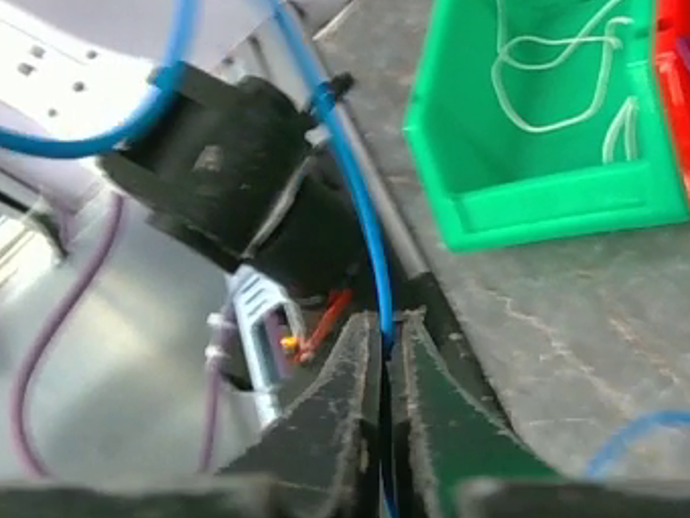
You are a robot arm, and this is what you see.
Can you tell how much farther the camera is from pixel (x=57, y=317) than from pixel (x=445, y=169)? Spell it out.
Thirty centimetres.
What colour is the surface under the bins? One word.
Grey
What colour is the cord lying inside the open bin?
White
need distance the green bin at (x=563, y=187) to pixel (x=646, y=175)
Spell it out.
Four centimetres.
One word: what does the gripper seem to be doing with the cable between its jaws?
Gripping
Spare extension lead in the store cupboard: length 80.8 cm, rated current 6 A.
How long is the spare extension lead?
80.8 cm
